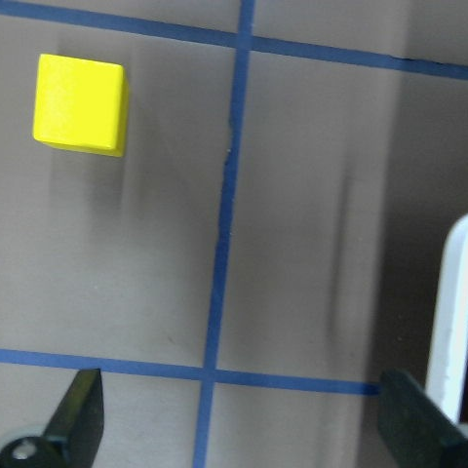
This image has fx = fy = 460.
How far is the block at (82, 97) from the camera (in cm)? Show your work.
Real size ≈ 5.4 cm
Endpoints: (76, 150), (87, 59)
Apparent size = √((87 − 76)² + (150 − 59)²) = 92 px
Distance from the camera = focal length × real size ÷ apparent size = 460 × 5.4 ÷ 92 = 27.0 cm
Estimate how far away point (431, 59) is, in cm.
33.2
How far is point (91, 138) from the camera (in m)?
0.273
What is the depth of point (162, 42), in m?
0.317
